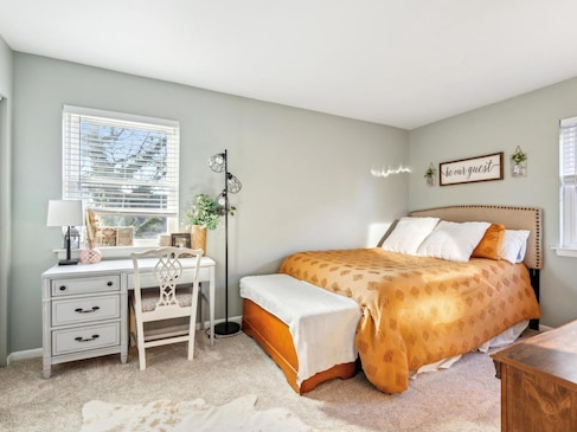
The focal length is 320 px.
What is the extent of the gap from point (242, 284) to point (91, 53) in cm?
231

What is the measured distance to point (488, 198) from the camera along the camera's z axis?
3576 mm

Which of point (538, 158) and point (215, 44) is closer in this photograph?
point (215, 44)

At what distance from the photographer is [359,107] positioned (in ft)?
12.2

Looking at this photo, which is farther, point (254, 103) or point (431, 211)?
point (431, 211)

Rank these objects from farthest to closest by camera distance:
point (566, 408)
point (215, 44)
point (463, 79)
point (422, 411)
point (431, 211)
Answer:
point (431, 211) → point (463, 79) → point (215, 44) → point (422, 411) → point (566, 408)

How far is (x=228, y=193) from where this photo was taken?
3311 mm

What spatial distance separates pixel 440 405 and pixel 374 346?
50cm

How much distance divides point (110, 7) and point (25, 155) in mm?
1382

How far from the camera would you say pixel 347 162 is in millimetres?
4090

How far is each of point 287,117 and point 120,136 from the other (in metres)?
1.74

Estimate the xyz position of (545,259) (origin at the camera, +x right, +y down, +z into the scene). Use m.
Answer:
(2.55, 0.44, 3.07)

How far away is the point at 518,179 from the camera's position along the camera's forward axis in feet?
10.8

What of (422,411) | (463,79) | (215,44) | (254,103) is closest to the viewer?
(422,411)

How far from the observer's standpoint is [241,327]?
3248mm

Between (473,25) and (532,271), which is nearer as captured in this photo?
(473,25)

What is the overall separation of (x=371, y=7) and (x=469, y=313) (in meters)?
2.30

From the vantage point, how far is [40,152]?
2.62 meters

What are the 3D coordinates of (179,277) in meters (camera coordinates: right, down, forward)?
(-0.84, 0.48, 2.50)

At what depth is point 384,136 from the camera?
439 cm

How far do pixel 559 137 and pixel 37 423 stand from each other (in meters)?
4.56

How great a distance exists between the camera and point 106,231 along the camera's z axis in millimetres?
2844

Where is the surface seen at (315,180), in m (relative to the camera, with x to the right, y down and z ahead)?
(0.34, -0.43, 3.85)
